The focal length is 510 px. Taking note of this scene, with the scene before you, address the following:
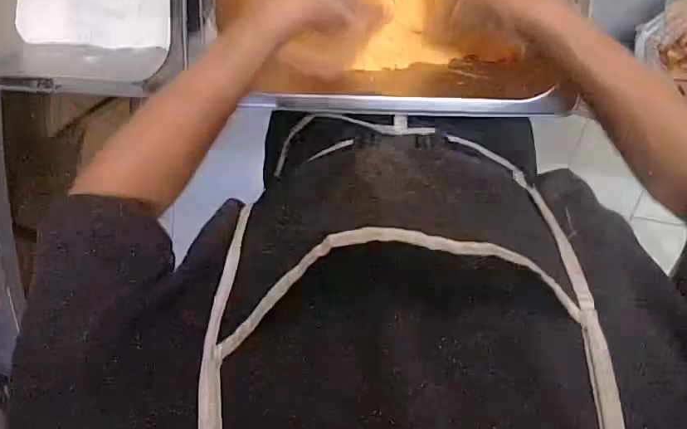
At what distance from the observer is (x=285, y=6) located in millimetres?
366

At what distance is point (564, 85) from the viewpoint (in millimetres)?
374

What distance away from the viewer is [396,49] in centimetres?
46.2

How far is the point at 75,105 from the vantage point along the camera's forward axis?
91.1cm

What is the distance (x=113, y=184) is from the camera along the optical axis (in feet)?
1.11
